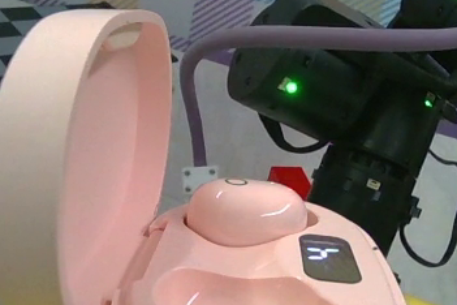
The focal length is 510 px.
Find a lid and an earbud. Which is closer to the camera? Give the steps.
Lid: pixel (64, 138), depth ≈ 5.8 cm
Earbud: pixel (235, 213), depth ≈ 8.6 cm
Comparison: 5.8 < 8.6
Answer: lid
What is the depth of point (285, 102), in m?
0.254
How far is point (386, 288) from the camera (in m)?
0.076
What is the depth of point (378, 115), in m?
0.285
